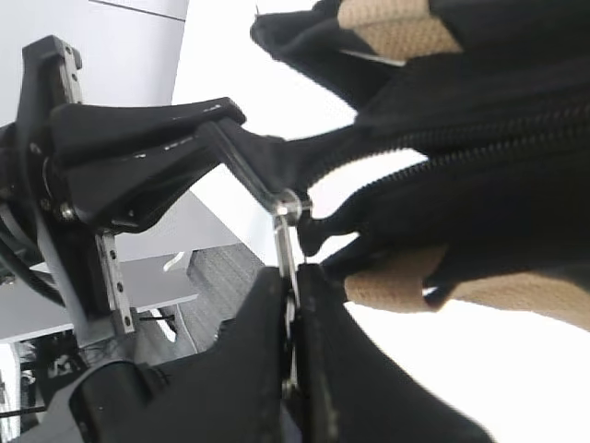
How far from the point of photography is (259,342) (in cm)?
8.0

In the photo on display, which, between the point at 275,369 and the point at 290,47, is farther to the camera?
the point at 290,47

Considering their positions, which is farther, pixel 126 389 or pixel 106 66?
pixel 106 66

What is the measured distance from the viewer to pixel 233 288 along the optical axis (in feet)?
5.590

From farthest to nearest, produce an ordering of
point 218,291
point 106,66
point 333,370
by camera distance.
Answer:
1. point 218,291
2. point 106,66
3. point 333,370

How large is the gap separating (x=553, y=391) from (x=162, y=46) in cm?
69.0

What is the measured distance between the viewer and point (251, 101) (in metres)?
0.508

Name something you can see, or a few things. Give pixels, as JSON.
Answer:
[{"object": "zipper", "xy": [288, 242]}]

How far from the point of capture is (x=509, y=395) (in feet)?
1.027

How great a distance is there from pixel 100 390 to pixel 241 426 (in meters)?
0.442

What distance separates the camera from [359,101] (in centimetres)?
17.1

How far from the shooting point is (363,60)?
18.0cm

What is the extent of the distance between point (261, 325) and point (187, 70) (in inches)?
22.95

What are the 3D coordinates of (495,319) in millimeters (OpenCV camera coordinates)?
(137, 79, 314)

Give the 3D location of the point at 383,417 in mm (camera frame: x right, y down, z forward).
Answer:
(11, 27, 59)

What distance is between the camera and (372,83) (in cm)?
17.8

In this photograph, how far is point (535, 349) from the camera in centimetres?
29.6

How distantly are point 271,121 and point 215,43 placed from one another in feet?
0.478
